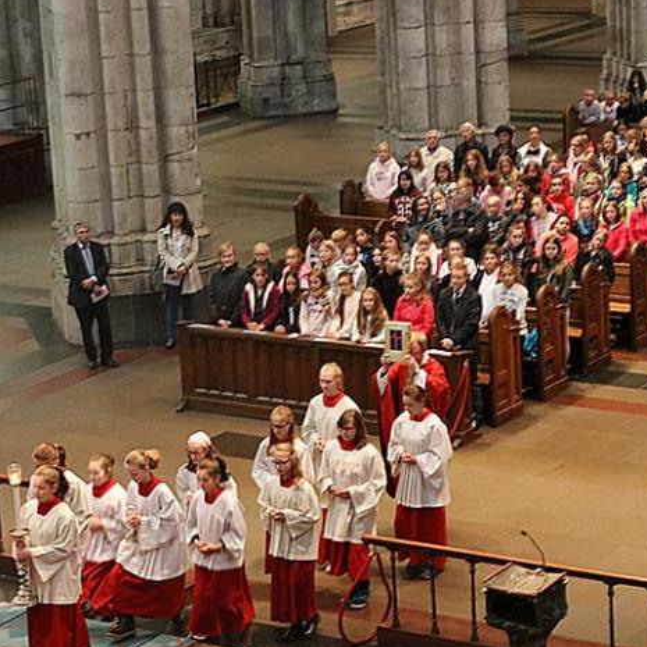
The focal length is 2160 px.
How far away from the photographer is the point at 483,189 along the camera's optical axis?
23147 millimetres

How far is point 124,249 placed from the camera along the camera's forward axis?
22.8 meters

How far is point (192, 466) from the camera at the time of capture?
14.9 meters

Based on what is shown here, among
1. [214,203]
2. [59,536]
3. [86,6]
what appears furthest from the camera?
[214,203]

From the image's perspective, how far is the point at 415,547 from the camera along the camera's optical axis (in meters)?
14.4

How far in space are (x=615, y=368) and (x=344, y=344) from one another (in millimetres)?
3148

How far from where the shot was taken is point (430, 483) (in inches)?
619

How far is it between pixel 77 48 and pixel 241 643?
8930 millimetres

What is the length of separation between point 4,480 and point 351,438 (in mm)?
2643

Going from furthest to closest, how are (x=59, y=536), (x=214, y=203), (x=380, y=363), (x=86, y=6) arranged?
(x=214, y=203)
(x=86, y=6)
(x=380, y=363)
(x=59, y=536)

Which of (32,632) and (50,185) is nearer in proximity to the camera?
(32,632)

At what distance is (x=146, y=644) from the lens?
14939 mm

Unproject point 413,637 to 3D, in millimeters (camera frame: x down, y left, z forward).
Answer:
(2147, -617, 14764)

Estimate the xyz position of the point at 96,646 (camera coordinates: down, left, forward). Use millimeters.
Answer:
(2233, 1569, 14954)

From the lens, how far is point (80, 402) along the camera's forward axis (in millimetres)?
20790

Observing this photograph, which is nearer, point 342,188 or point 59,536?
point 59,536

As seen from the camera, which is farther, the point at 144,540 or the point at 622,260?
the point at 622,260

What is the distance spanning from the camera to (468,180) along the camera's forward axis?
2279 centimetres

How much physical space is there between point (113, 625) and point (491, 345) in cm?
535

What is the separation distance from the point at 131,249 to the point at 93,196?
692mm

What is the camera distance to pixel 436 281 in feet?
65.1

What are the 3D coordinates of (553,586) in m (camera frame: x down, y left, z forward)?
(1.49, -1.30, 12.28)

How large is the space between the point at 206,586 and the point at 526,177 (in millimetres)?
9980
